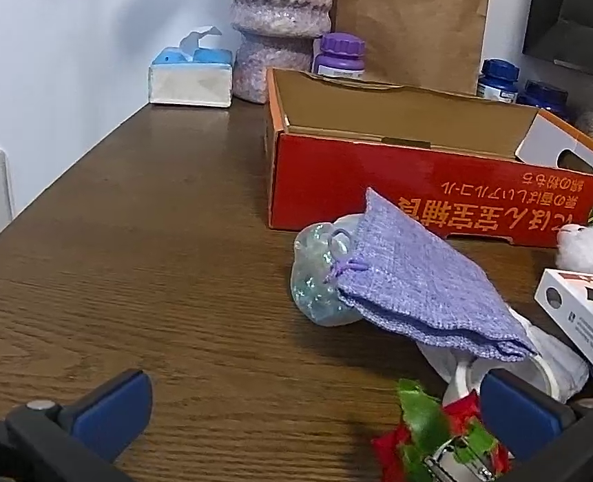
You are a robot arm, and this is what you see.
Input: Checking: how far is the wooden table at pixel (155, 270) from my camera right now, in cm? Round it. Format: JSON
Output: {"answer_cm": 31}
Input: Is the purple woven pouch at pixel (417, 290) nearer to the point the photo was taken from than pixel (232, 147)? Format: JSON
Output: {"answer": true}
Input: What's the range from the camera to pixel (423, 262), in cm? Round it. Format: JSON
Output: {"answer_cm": 27}
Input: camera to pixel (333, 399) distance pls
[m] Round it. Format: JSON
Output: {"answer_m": 0.23}
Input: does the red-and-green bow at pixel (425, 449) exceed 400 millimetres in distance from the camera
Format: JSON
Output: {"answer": false}
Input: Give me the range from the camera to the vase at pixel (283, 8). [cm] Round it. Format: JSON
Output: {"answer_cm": 58}
